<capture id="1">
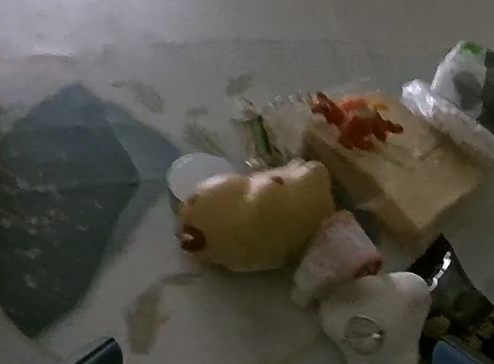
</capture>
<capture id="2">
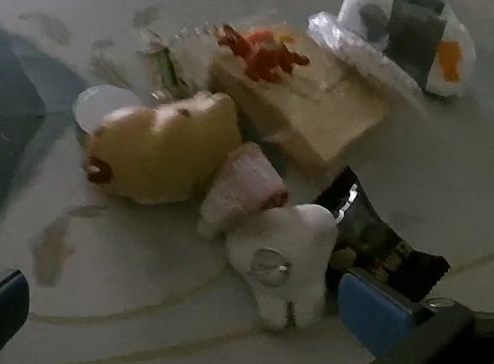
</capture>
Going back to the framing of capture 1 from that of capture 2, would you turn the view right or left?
Left
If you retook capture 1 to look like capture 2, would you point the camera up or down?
Down
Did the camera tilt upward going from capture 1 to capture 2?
No
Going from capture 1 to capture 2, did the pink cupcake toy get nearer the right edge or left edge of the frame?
Left edge
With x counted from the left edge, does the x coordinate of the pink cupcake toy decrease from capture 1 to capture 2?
Yes
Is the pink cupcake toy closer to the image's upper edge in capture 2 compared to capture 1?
Yes
